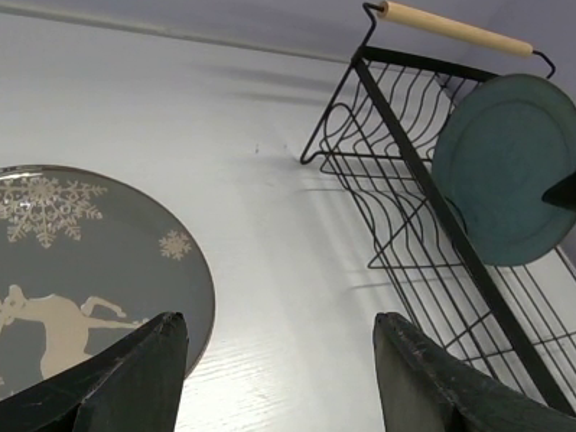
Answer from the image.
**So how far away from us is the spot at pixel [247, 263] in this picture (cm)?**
53.4 centimetres

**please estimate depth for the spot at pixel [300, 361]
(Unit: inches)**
19.3 inches

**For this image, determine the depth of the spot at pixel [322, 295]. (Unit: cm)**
55.2 centimetres

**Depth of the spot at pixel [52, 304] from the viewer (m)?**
0.391 metres

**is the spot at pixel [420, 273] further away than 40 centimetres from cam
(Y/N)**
Y

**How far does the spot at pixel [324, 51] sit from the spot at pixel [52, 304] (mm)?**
644 millimetres

